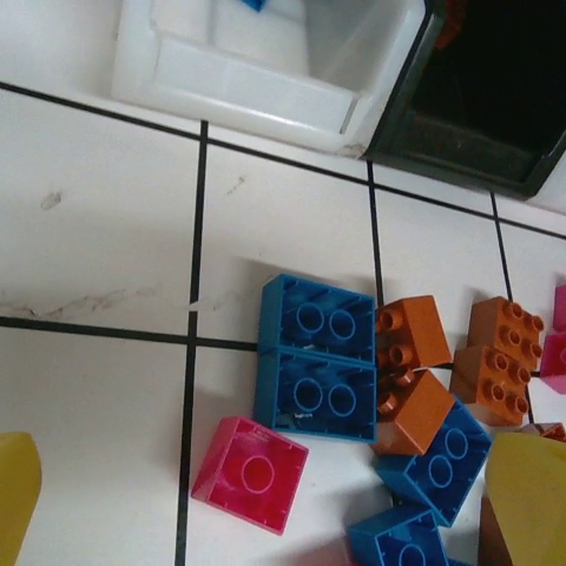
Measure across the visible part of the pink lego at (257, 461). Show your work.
Physical size ≈ 3.1 cm
Endpoints: (234, 515), (271, 431)
Apparent size = sqrt((271 - 234)^2 + (515 - 431)^2) = 92 px
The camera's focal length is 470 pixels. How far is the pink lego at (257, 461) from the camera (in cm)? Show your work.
Depth = focal length * physical size / apparent size = 470 * 3.1 / 92 = 15.8 cm
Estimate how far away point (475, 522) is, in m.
0.223
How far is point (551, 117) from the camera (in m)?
0.261
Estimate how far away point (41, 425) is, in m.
0.164
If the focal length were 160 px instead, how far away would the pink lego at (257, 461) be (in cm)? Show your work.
Depth = focal length * physical size / apparent size = 160 * 3.1 / 92 = 5.4 cm
